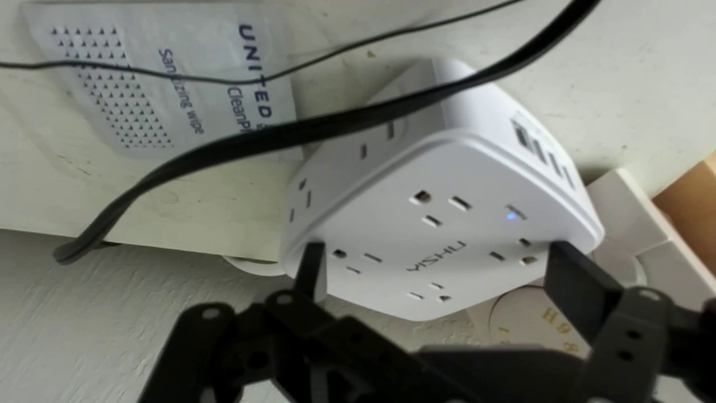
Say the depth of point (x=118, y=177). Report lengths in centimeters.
Around 18.6 cm.

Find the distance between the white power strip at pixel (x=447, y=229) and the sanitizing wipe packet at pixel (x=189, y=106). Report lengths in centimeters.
About 10.4 cm.

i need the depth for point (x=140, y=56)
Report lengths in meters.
0.135 m.

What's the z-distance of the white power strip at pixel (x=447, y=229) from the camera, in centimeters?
That's 14.9 cm.

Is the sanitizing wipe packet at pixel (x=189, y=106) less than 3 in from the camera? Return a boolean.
false

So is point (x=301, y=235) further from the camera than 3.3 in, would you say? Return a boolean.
true

